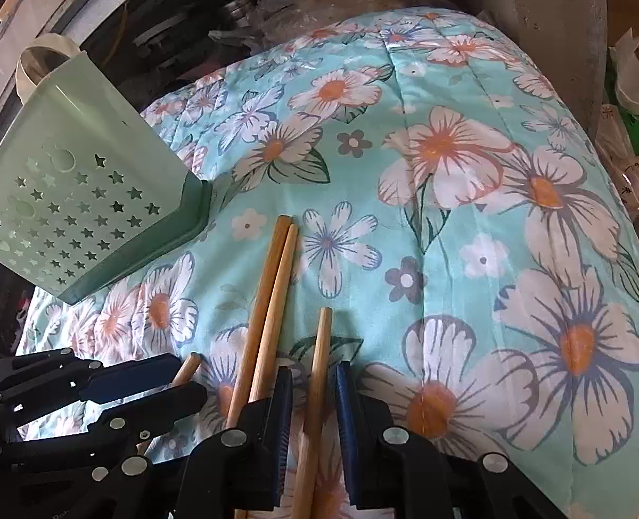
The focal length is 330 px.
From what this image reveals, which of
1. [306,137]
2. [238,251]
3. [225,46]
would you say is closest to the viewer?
[238,251]

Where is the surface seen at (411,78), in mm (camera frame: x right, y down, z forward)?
(59, -118, 183)

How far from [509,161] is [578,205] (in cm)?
3.5

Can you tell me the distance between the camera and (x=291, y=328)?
13.3 cm

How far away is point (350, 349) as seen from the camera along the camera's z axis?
116 millimetres

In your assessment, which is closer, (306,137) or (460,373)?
(460,373)

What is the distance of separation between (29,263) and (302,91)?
262mm

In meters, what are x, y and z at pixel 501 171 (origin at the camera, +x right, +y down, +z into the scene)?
(0.074, -0.038, 0.117)

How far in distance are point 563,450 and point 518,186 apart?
0.318 ft

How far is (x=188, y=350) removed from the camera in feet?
0.49

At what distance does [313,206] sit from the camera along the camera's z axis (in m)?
0.16

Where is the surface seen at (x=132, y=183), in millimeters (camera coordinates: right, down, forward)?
(-111, -48, 170)

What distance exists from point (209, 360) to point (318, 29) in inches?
14.64

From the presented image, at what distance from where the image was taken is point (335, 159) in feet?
0.55

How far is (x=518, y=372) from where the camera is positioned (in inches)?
3.27

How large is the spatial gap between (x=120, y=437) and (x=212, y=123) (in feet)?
0.88

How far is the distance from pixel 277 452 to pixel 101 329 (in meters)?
0.19

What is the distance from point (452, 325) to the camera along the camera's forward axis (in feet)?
0.33

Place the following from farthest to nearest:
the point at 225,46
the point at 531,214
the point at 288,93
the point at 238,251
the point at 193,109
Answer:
the point at 225,46 > the point at 193,109 > the point at 288,93 > the point at 238,251 > the point at 531,214

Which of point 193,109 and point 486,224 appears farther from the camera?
point 193,109

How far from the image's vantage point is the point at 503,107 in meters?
0.14

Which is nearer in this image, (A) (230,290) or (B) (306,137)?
(A) (230,290)

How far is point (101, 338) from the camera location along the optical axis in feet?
0.63
